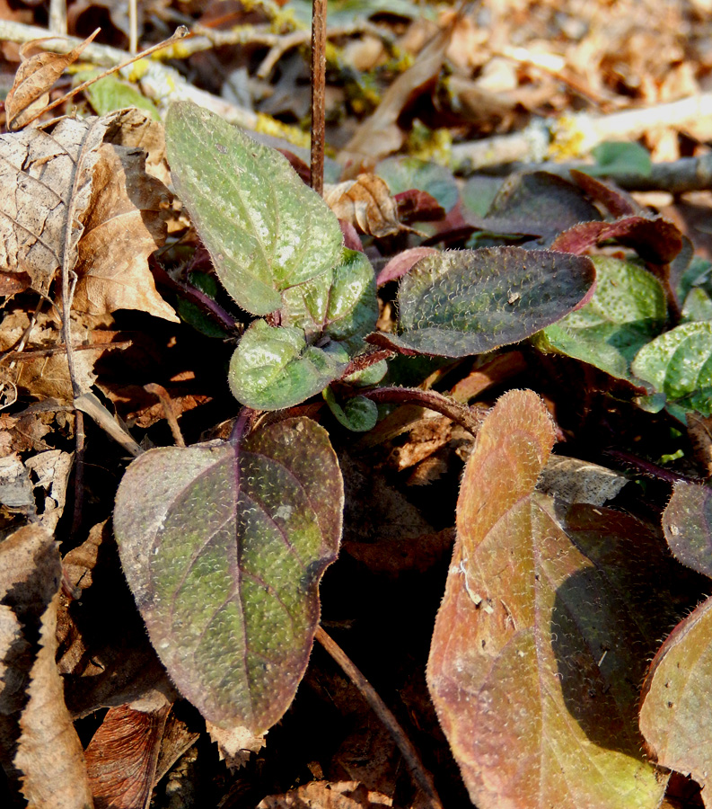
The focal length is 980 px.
The thin brown stick at pixel x=111, y=70 — depth?
=> That's 168 millimeters.
Estimate how far from the lens the rosette of leaves at pixel x=271, y=259 is.
=> Depth: 155 millimeters.
What's the spatial distance between the thin brown stick at pixel x=111, y=70 and the rosette of leaves at pixel x=271, y=259?
=> I get 47 millimeters.
